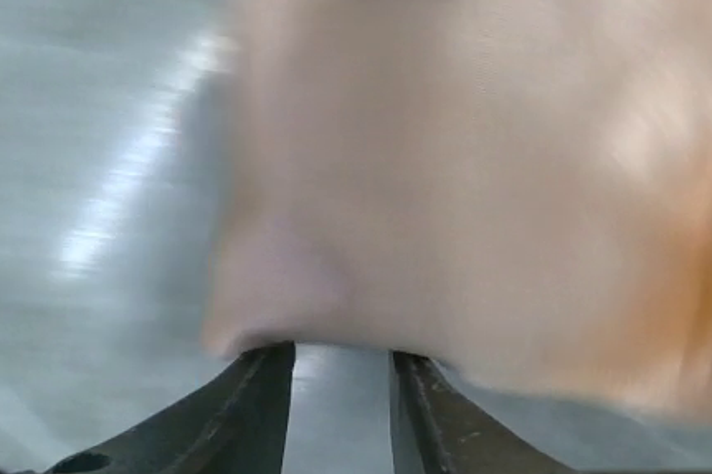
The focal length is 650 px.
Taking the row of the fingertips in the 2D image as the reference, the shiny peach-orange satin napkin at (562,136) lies above it.
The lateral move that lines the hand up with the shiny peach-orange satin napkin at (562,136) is 0.05 metres to the right.
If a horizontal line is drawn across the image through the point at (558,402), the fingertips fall above it.
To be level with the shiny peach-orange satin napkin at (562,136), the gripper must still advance 0.03 metres.
